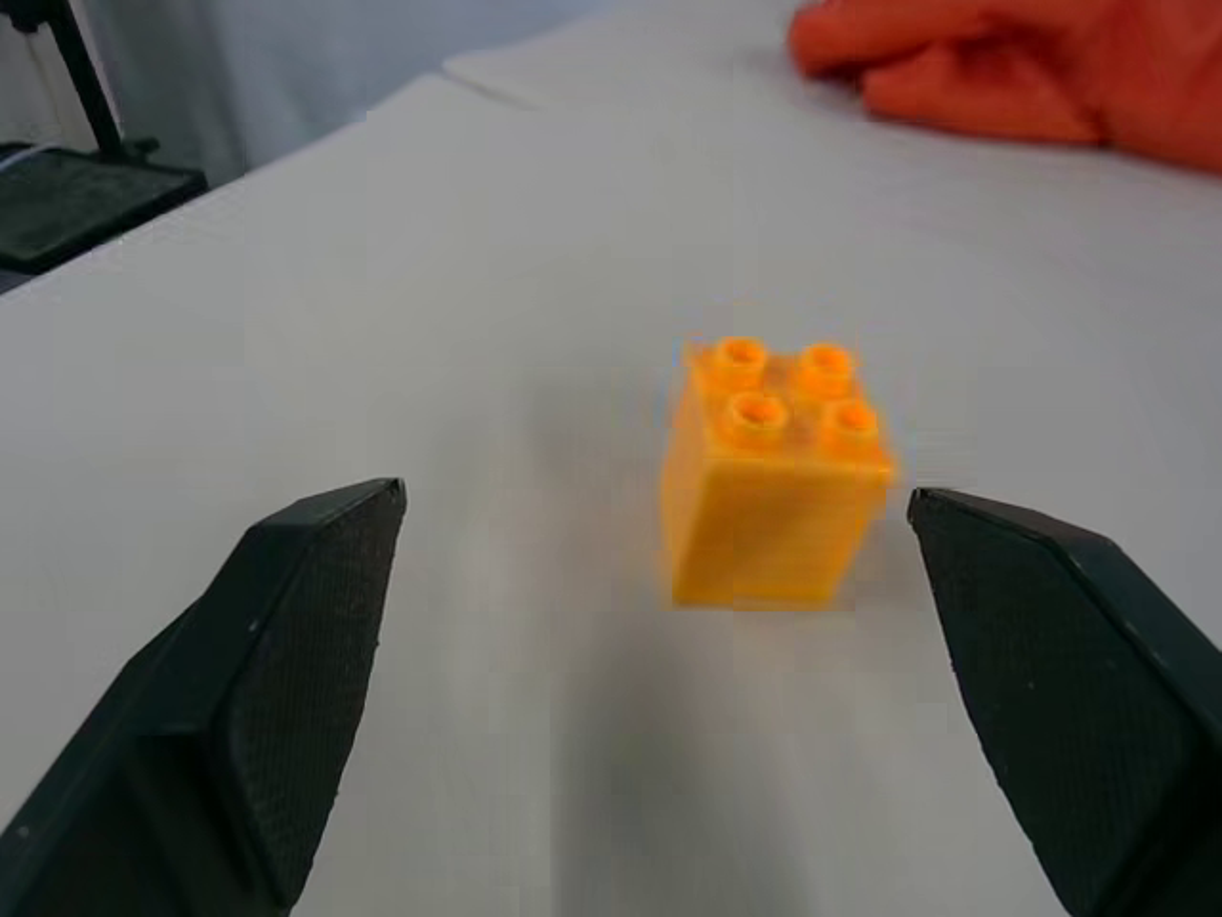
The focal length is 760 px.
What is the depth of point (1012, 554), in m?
0.081
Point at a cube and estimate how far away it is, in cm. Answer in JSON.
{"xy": [772, 470], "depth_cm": 12.5}
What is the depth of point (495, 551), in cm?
14.6
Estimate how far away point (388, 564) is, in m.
0.100
